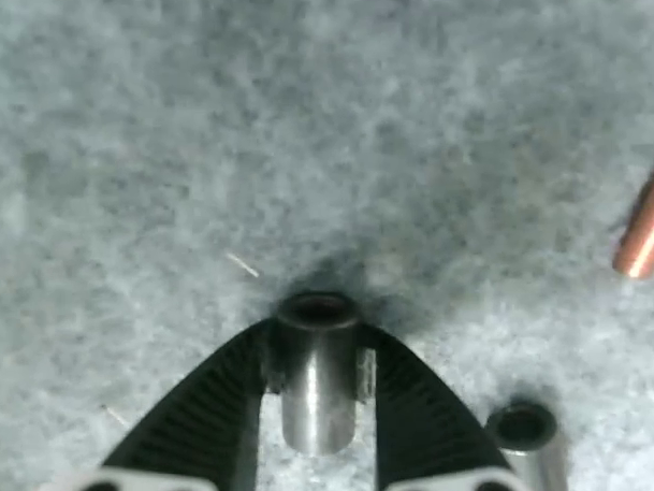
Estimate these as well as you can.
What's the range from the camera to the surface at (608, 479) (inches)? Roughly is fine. Close to 6 inches.
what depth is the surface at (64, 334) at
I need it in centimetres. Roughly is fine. Estimated at 13 centimetres.
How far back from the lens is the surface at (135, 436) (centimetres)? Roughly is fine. 8 centimetres.
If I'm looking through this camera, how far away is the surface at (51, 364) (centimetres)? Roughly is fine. About 13 centimetres.
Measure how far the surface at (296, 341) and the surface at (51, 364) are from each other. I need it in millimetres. I'd say 70 millimetres.
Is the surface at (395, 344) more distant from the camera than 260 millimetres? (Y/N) N
